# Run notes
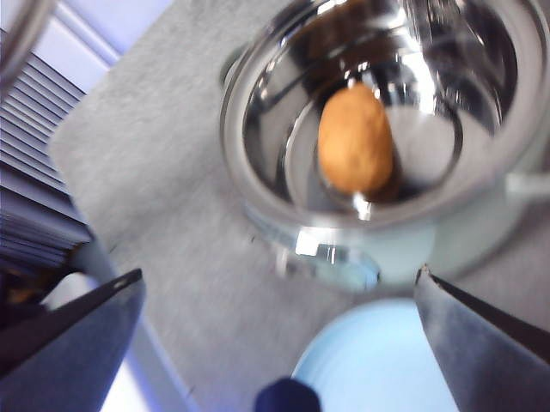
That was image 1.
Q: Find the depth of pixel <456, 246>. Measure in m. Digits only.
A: 0.262
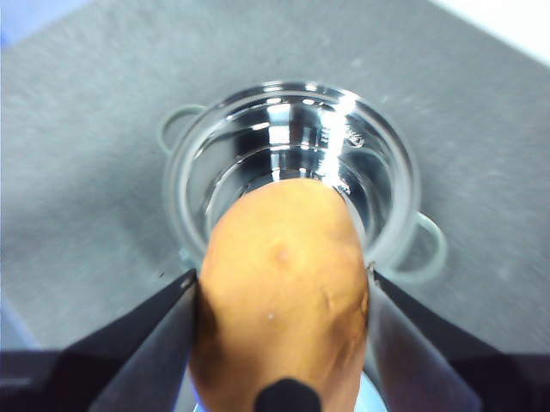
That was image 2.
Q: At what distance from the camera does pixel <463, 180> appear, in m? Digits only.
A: 0.510
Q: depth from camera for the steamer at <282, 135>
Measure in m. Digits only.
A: 0.443
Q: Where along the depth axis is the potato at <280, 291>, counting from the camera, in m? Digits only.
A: 0.101
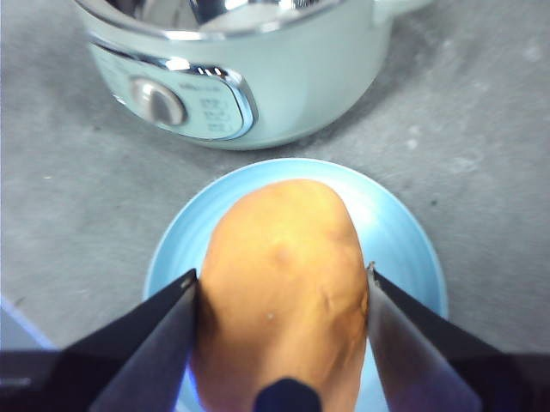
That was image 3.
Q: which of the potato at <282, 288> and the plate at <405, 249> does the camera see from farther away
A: plate
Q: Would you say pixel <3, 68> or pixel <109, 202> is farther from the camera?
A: pixel <3, 68>
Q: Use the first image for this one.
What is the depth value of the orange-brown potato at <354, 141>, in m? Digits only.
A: 0.302
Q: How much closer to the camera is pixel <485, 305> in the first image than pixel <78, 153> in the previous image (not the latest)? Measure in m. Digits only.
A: 0.434
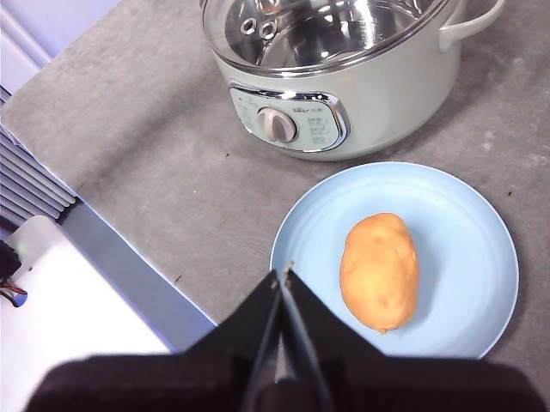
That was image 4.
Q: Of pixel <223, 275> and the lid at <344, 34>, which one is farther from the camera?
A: lid at <344, 34>
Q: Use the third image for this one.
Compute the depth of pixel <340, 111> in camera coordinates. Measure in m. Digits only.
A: 0.309
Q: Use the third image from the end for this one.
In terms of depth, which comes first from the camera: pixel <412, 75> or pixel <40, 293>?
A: pixel <40, 293>
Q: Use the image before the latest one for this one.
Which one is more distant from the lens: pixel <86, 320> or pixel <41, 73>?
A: pixel <41, 73>
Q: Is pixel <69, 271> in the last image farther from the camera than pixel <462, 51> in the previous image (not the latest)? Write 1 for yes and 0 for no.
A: 1
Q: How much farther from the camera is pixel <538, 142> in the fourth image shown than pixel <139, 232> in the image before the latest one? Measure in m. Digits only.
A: 0.052
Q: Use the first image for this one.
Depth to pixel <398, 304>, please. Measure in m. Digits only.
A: 0.315
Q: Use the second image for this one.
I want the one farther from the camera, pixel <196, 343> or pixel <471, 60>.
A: pixel <471, 60>
